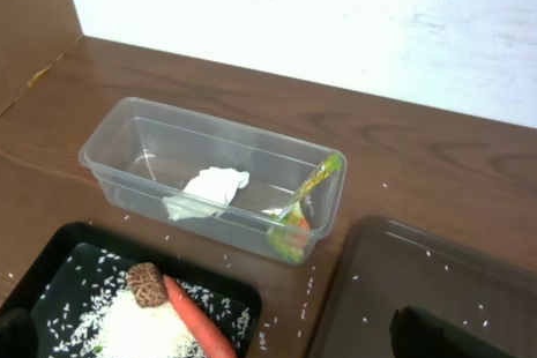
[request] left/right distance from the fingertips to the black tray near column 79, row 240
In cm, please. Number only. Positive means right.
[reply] -18.1
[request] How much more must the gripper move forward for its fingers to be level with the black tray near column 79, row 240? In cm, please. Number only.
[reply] 34.4
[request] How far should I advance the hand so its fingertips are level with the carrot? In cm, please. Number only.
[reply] 21.6
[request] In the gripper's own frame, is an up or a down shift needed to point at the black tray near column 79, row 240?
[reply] down
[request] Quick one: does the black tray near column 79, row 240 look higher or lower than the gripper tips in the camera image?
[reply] higher
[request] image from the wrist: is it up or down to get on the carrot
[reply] down
